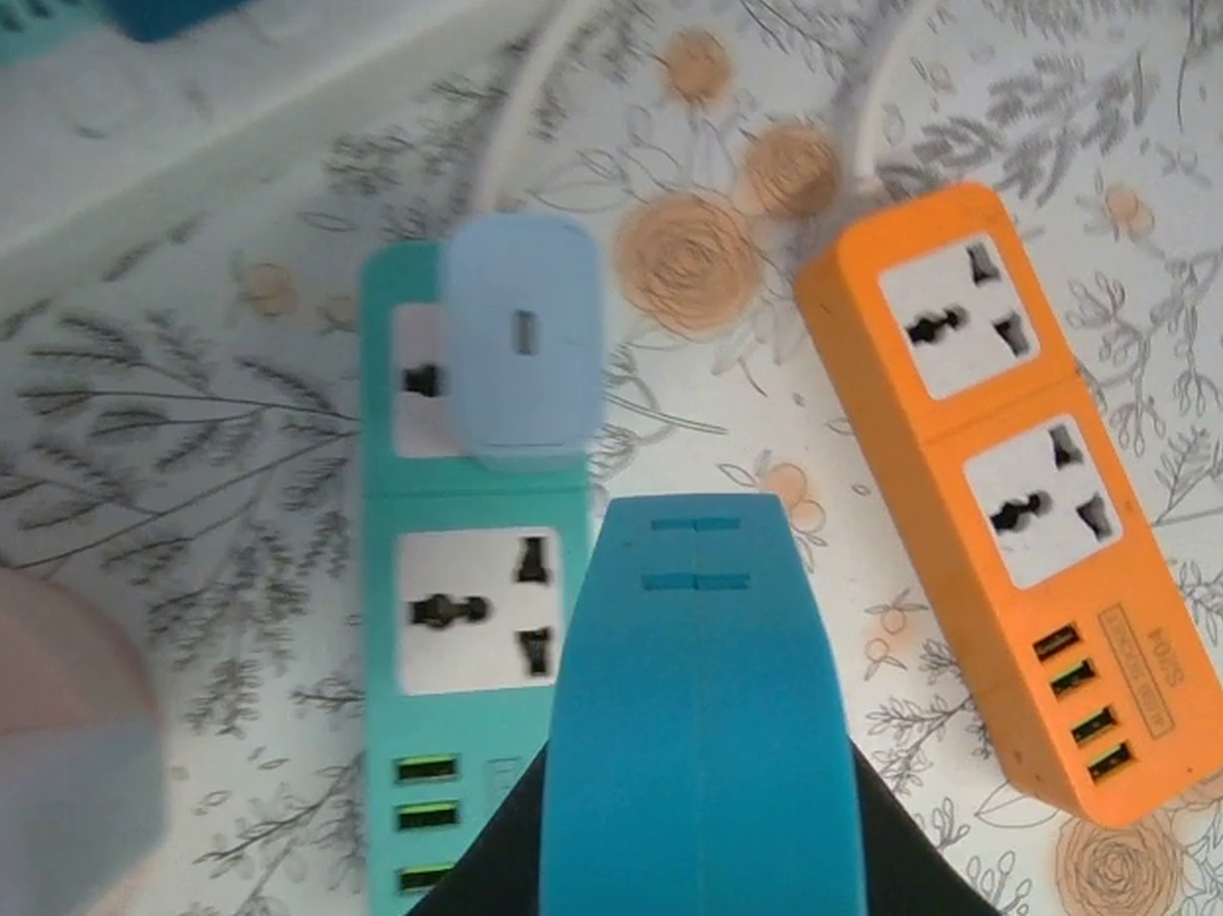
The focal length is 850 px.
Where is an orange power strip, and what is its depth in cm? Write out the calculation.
Position in the image: (921, 297)
Endpoints: (883, 212), (1149, 810)
Size in the image = sqrt((1149 - 883)^2 + (810 - 212)^2) = 654 px
Real size ≈ 15.8 cm
Depth = focal length * real size / size in the image = 850 * 15.8 / 654 = 20.5 cm
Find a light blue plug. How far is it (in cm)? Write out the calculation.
Position in the image: (522, 282)
Endpoints: (447, 343), (602, 343)
Size in the image = 602 - 447 = 155 px
Real size ≈ 2.6 cm
Depth = focal length * real size / size in the image = 850 * 2.6 / 155 = 14.3 cm
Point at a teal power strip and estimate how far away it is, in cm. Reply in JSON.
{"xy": [474, 531], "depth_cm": 18.2}
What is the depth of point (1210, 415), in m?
0.253
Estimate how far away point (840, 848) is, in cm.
5.9
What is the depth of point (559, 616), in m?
0.183
